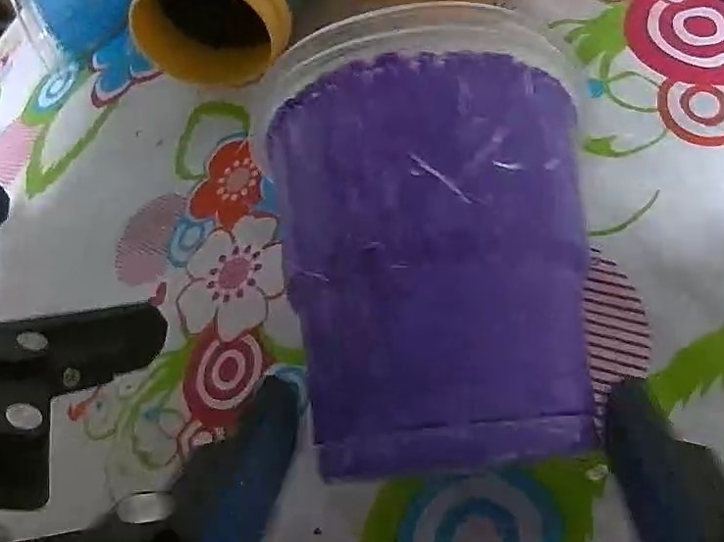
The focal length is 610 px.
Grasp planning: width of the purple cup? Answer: around 5.8 centimetres
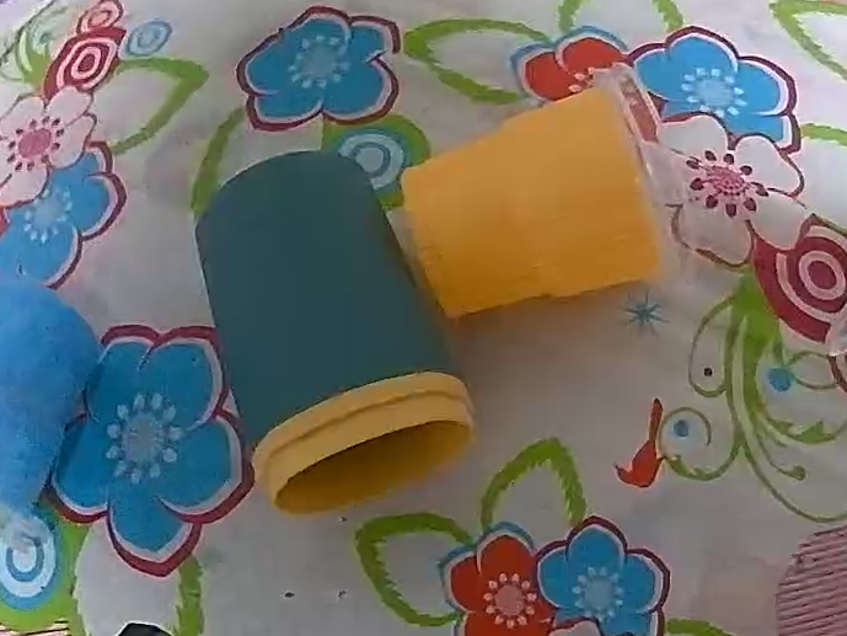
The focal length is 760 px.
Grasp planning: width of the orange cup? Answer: around 7.4 centimetres
